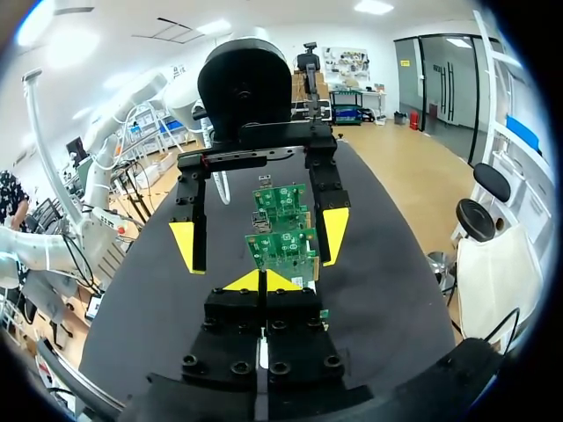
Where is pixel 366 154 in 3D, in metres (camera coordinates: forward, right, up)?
(2.199, 1.294, 0.688)

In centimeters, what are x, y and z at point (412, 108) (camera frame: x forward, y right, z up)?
(291.0, 328.3, 224.3)

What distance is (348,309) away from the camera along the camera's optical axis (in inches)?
8.53

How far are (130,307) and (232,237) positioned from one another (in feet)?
0.90

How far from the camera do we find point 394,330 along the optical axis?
0.17 meters

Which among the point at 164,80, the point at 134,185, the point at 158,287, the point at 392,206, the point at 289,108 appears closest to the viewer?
the point at 289,108

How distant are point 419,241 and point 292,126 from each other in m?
1.46

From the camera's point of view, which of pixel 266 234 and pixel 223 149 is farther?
pixel 266 234

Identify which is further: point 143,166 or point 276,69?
point 143,166

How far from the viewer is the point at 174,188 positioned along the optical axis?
628 mm

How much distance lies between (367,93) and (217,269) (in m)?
4.27

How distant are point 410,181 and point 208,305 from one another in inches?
86.75

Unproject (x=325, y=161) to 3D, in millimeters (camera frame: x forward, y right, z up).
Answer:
(140, 43, 35)

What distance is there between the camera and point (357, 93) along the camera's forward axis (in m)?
3.03

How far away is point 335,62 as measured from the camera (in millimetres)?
2868

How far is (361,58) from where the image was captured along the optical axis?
2716mm

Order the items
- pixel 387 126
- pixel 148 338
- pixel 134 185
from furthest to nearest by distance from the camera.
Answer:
pixel 387 126 → pixel 134 185 → pixel 148 338

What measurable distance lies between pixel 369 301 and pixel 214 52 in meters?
0.33

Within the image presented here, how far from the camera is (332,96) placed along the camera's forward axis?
3176mm

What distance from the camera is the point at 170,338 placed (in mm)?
206

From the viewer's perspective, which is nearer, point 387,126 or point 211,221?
point 211,221

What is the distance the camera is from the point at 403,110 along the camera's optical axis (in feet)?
10.52

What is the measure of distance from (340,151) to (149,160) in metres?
4.28
